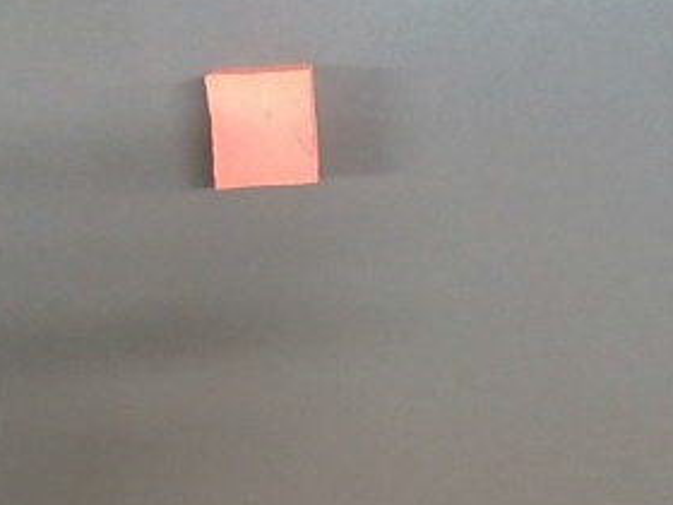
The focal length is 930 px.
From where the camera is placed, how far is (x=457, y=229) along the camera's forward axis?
0.592 metres

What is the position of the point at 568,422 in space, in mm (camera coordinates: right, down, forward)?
(157, 115, 622)

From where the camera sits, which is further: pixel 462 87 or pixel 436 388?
pixel 436 388

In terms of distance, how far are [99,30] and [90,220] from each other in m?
0.116

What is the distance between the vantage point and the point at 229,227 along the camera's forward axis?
0.593m

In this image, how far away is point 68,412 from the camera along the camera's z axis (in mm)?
624

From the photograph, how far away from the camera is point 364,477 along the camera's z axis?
63.2 centimetres

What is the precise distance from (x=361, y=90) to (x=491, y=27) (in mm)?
85

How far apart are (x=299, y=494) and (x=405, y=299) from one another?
157 millimetres

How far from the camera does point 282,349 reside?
0.612 m

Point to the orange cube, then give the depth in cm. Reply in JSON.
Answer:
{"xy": [263, 128], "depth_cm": 51.9}

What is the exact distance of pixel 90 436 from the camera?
62.8 centimetres

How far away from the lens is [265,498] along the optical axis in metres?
0.637

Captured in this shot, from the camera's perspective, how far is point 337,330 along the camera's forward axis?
60.8cm

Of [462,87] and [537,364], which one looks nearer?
[462,87]

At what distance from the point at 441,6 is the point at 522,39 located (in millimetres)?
53

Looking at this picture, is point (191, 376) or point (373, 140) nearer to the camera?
point (373, 140)

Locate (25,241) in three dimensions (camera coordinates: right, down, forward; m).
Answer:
(-0.199, -0.006, 0.597)
